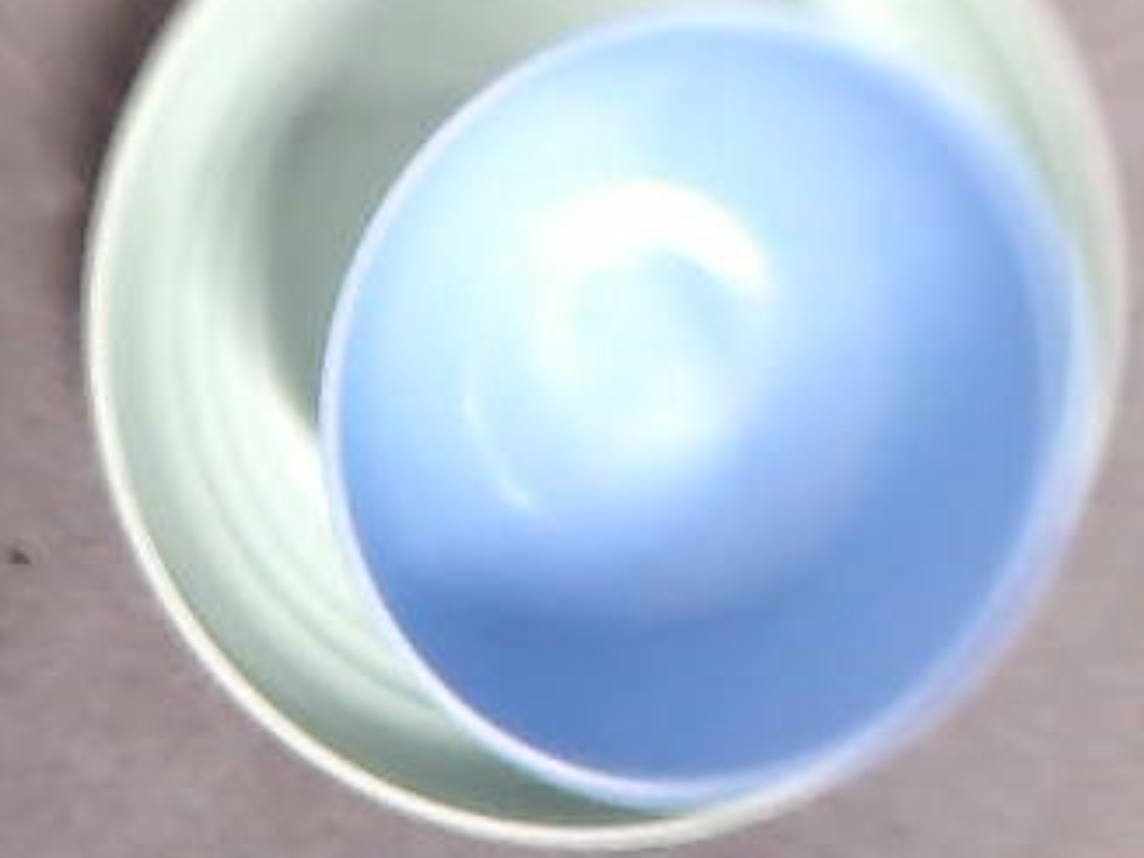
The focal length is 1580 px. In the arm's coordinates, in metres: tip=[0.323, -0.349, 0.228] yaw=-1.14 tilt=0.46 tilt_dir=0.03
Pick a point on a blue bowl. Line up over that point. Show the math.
Blue bowl: at (708, 372)
Where the gripper would land: (414, 418)
Gap right in the image ≈ 0.063 m
Gap up in the image ≈ 0.006 m
Image right, in the arm's axes = (cos(yaw), sin(yaw)) = (cos(-1.14), sin(-1.14)) = (0.418, -0.909)
Image up, in the arm's axes = (-sin(yaw), cos(yaw)) = (0.909, 0.418)
Move = gap right · image right + gap up · image up = 0.063 · (0.418, -0.909) + 0.006 · (0.909, 0.418) = (0.032, -0.055) m
Target = tip + move = (0.323, -0.349) + (0.032, -0.055) = (0.355, -0.404) m
Distance to move = √(0.032² + (-0.055)²) = 0.064 m
Lined up before the move (within 0.02 m)? 0.064 ≥ 0.02, so no
